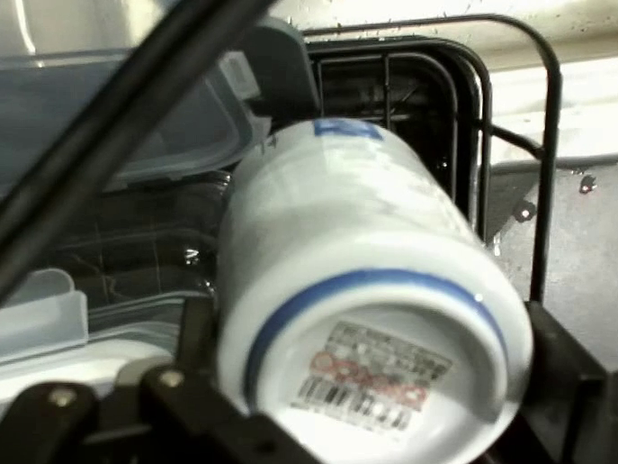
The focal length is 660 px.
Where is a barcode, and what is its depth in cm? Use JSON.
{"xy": [344, 403], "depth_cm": 14.5}
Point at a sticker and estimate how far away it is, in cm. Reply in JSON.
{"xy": [372, 376], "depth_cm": 14.2}
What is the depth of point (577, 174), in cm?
32.1
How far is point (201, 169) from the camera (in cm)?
27.8
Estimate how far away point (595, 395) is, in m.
0.123
